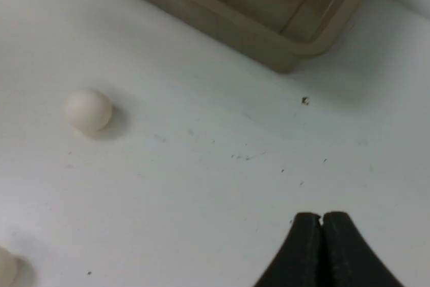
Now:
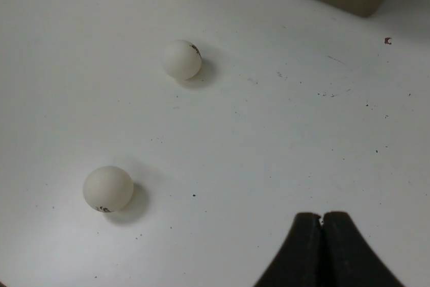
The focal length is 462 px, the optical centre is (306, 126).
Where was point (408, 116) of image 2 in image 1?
[322, 184]
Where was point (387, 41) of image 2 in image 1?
[304, 100]
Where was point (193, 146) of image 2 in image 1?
[90, 214]
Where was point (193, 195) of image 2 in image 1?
[89, 272]
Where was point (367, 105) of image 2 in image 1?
[282, 171]
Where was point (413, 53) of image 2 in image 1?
[329, 116]
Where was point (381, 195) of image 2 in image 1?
hidden
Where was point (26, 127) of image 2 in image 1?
out of view
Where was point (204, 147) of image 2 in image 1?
[103, 215]
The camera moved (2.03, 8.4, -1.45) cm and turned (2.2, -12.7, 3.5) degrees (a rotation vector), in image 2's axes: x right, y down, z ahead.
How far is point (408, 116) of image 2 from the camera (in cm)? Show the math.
In image 1: (322, 184)
Lens distortion: small
Without the rotation = (322, 184) rotated by (-2.2, 12.7, -3.5) degrees = (432, 200)
Parallax in y = 200 - 116 = 84 px
Pixels from centre = 200 - 126 = 74 px
Depth = (focal length * move down - pixels from centre * move ahead) / parallax = (462 * 8.4 - 74 * (-1.45)) / 84 = (3880.8 - (-107.3)) / 84 = 3988.1 / 84 = 47.5 cm
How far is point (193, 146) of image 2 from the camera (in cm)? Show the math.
In image 1: (90, 214)
Lens distortion: small
Without the rotation = (90, 214) rotated by (-2.2, 12.7, -3.5) degrees = (209, 235)
Parallax in y = 235 - 146 = 89 px
Pixels from centre = 235 - 126 = 109 px
Depth = (focal length * move down - pixels from centre * move ahead) / parallax = (462 * 8.4 - 109 * (-1.45)) / 89 = (3880.8 - (-158.05)) / 89 = 4038.85 / 89 = 45.4 cm
